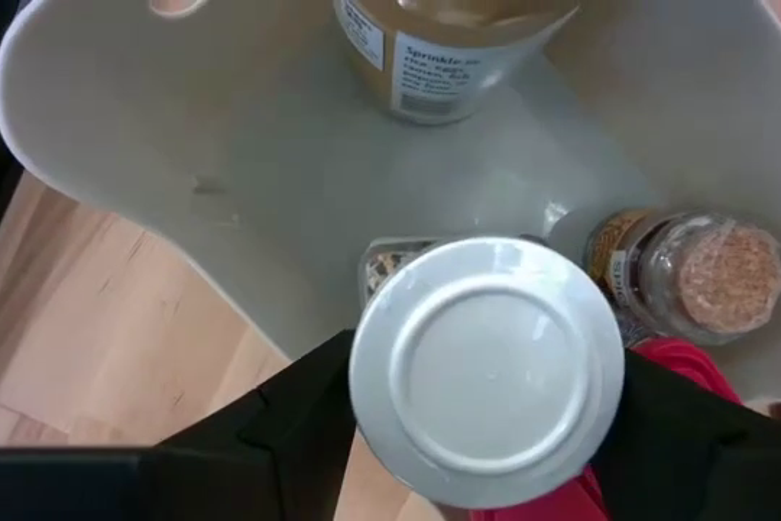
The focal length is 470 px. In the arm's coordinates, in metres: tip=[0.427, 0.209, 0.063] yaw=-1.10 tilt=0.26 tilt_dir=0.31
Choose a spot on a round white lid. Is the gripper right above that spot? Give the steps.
Round white lid: at (488, 372)
Where the gripper would land: (463, 346)
Gap right in the image ≈ -0.001 m
Gap up in the image ≈ 0.006 m (measured parallel to the ground, though from here the point appears below the landing spot)
Image right, in the arm's axes = (cos(yaw), sin(yaw)) = (cos(-1.10), sin(-1.10)) = (0.454, -0.891)
Image up, in the arm's axes = (-sin(yaw), cos(yaw)) = (0.891, 0.454)
Move = gap right × image right + gap up × image up = -0.001 × (0.454, -0.891) + 0.006 × (0.891, 0.454) = (0.005, 0.004) m
New position = tip + move = (0.427, 0.209) + (0.005, 0.004) = (0.432, 0.213) m
Distance to move = √(0.005² + 0.004²) = 0.006 m
Lined up (within 0.02 m)? 0.006 < 0.02, so yes
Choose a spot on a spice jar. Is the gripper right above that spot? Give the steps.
Spice jar: at (692, 275)
Where the gripper would land: (463, 346)
Gap right in the image ≈ 0.062 m
Gap up in the image ≈ 0.016 m
Image right, in the arm's axes = (cos(yaw), sin(yaw)) = (cos(-1.10), sin(-1.10)) = (0.454, -0.891)
Image up, in the arm's axes = (-sin(yaw), cos(yaw)) = (0.891, 0.454)
Move = gap right × image right + gap up × image up = 0.062 × (0.454, -0.891) + 0.016 × (0.891, 0.454) = (0.042, -0.048) m
New position = tip + move = (0.427, 0.209) + (0.042, -0.048) = (0.469, 0.161) m
Distance to move = √(0.042² + (-0.048)²) = 0.064 m
Lined up (within 0.02 m)? 0.064 ≥ 0.02, so no
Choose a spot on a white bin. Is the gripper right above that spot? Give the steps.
White bin: at (126, 145)
Where the gripper would land: (463, 346)
Gap right in the image ≈ -0.082 m
Gap up in the image ≈ 0.048 m
Image right, in the arm's axes = (cos(yaw), sin(yaw)) = (cos(-1.10), sin(-1.10)) = (0.454, -0.891)
Image up, in the arm's axes = (-sin(yaw), cos(yaw)) = (0.891, 0.454)
Move = gap right × image right + gap up × image up = -0.082 × (0.454, -0.891) + 0.048 × (0.891, 0.454) = (0.006, 0.095) m
New position = tip + move = (0.427, 0.209) + (0.006, 0.095) = (0.433, 0.304) m
Distance to move = √(0.006² + 0.095²) = 0.095 m
Lined up (within 0.02 m)? 0.095 ≥ 0.02, so no
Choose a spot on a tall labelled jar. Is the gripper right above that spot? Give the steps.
Tall labelled jar: at (446, 58)
Where the gripper would land: (463, 346)
Gap right in the image ≈ -0.004 m
Gap up in the image ≈ 0.064 m
Image right, in the arm's axes = (cos(yaw), sin(yaw)) = (cos(-1.10), sin(-1.10)) = (0.454, -0.891)
Image up, in the arm's axes = (-sin(yaw), cos(yaw)) = (0.891, 0.454)
Move = gap right × image right + gap up × image up = -0.004 × (0.454, -0.891) + 0.064 × (0.891, 0.454) = (0.055, 0.033) m
New position = tip + move = (0.427, 0.209) + (0.055, 0.033) = (0.482, 0.242) m
Distance to move = √(0.055² + 0.033²) = 0.064 m
Lined up (within 0.02 m)? 0.064 ≥ 0.02, so no
